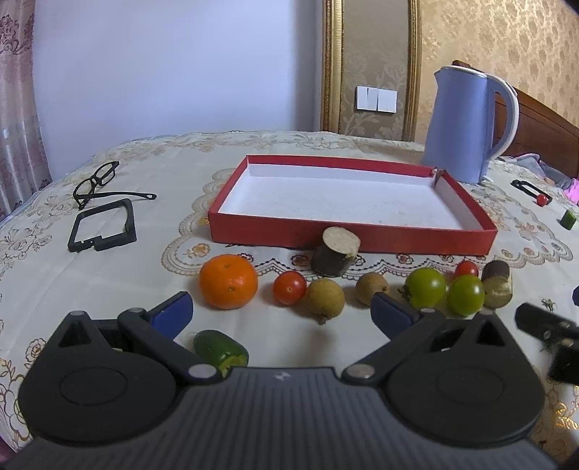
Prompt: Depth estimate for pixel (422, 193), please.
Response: The camera is 0.367 metres from pixel (422, 193).

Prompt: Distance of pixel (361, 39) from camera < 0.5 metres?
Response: No.

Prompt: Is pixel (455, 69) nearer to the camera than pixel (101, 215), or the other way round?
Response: Pixel (101, 215) is closer to the camera.

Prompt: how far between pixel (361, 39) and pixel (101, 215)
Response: Estimated: 0.950 metres.

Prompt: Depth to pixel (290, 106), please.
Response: Close to 0.942 metres.

